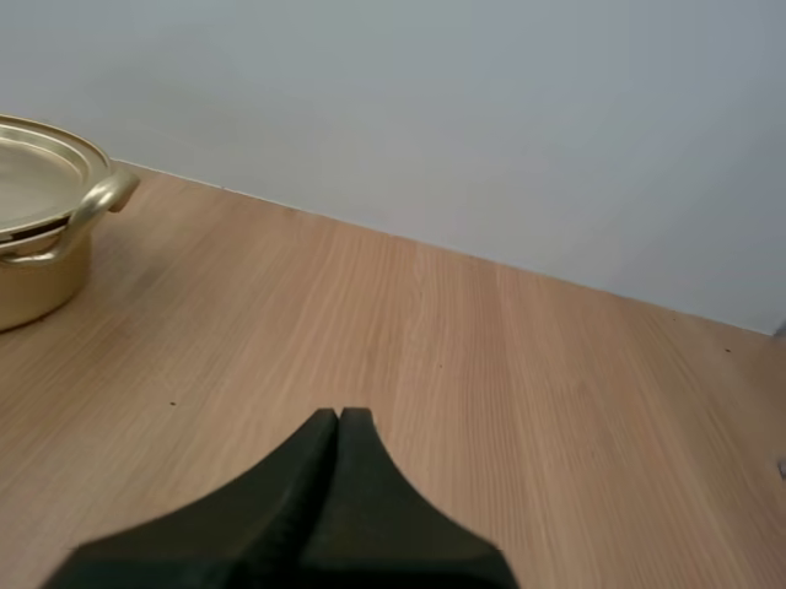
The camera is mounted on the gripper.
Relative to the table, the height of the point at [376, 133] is 3.6 inches.
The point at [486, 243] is 0.6 inches above the table.
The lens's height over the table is 8.6 inches.
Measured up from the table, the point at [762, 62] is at 9.0 inches.
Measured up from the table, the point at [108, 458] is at 0.0 inches.
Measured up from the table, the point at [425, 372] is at 0.0 inches.
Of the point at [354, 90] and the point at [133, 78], the point at [133, 78] is lower.
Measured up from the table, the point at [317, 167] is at 1.8 inches.
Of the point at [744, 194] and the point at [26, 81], the point at [26, 81] is lower.
